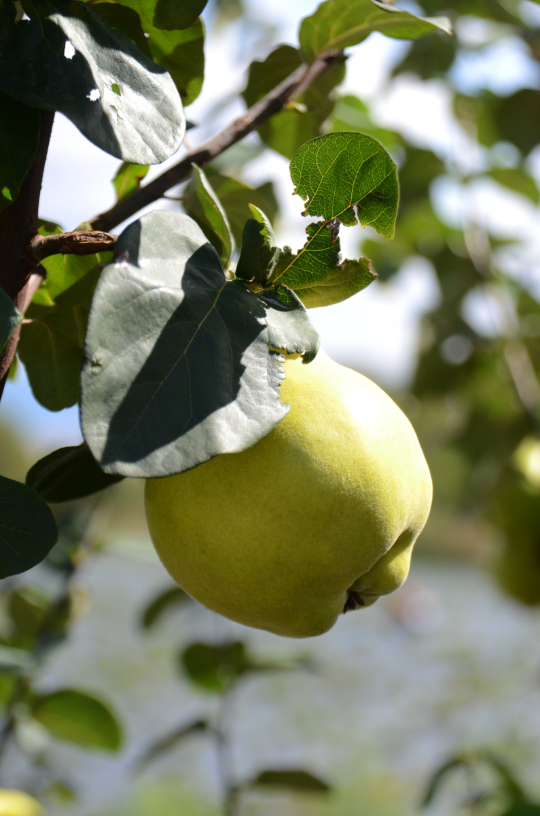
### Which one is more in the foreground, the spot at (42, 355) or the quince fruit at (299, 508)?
The spot at (42, 355) and the quince fruit at (299, 508) differ in depth, and the closer of them is the quince fruit at (299, 508).

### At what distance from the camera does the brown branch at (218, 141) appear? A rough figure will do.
From the lens, the brown branch at (218, 141) is about 31 centimeters away.

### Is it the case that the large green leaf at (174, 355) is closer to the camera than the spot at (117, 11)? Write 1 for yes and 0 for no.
1

